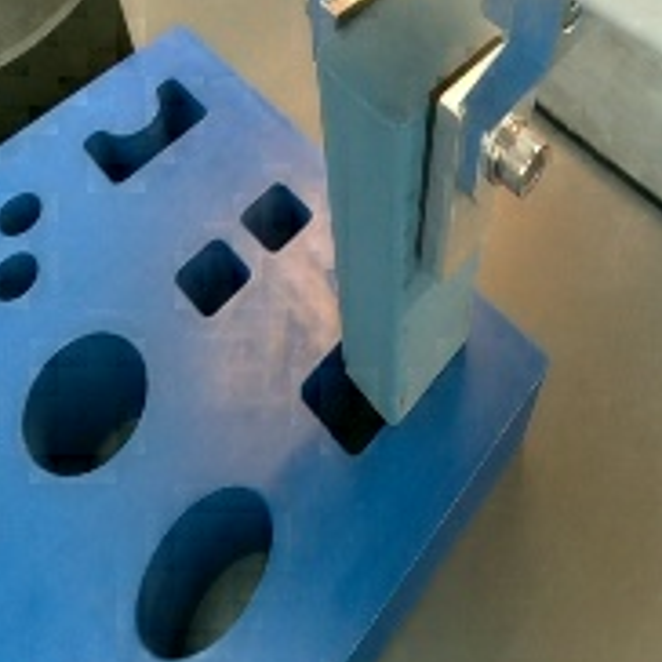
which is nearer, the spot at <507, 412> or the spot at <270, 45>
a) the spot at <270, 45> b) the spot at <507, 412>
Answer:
b)
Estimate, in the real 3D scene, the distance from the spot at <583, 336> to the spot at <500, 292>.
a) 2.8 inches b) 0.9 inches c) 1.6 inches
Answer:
c)
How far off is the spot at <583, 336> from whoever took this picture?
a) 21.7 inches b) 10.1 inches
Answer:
b)
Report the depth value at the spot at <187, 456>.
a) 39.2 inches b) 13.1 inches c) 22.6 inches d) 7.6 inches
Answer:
d)
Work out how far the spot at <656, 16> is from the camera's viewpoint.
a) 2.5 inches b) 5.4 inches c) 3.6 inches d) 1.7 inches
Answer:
a)
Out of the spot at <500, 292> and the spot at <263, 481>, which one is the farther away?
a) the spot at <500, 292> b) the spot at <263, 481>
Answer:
a)
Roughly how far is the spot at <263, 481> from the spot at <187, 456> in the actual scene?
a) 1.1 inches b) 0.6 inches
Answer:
a)
